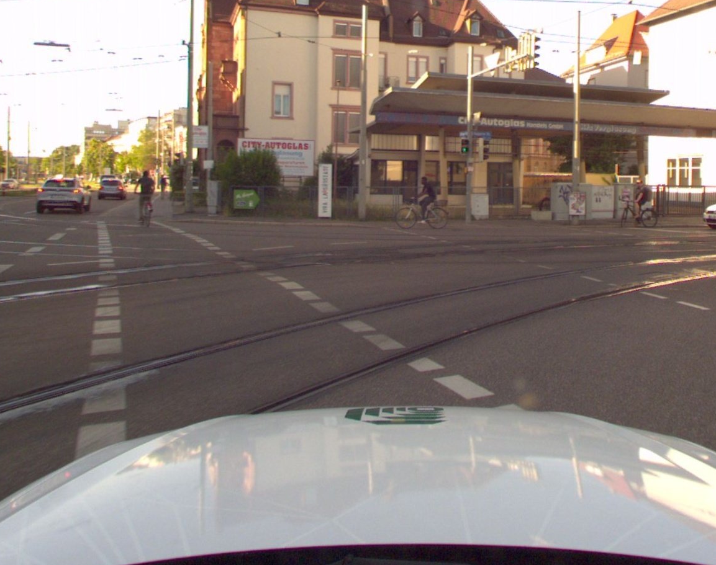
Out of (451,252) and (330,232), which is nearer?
(451,252)

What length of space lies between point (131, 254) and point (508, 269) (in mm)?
7359

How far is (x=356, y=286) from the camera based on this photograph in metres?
8.58

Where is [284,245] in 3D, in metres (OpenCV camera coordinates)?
(-1.66, -0.87, 13.92)

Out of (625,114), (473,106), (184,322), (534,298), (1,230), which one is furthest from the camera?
(625,114)

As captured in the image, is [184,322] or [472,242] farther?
[472,242]

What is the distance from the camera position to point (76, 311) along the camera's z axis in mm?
6973

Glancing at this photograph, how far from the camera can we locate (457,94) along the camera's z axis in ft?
72.9

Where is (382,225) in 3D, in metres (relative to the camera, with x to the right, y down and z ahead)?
(0.93, -2.00, 21.08)

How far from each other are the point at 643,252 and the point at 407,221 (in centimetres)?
861

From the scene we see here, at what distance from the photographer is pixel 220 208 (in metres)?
27.0

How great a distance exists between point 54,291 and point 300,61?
115 feet

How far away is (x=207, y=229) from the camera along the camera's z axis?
1818cm

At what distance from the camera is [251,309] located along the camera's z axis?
7139mm

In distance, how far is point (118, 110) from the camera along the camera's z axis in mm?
59493

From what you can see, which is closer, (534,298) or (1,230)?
(534,298)

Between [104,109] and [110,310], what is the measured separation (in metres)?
59.2

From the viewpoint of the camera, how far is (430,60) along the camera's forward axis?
48.3 m

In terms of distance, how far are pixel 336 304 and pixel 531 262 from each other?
18.1 feet

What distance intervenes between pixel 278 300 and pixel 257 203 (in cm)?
1717

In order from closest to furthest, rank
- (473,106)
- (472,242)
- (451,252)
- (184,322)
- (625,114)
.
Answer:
(184,322) < (451,252) < (472,242) < (473,106) < (625,114)

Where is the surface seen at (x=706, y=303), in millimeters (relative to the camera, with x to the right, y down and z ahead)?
(4477, 261, 7656)

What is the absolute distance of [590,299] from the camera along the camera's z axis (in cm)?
788
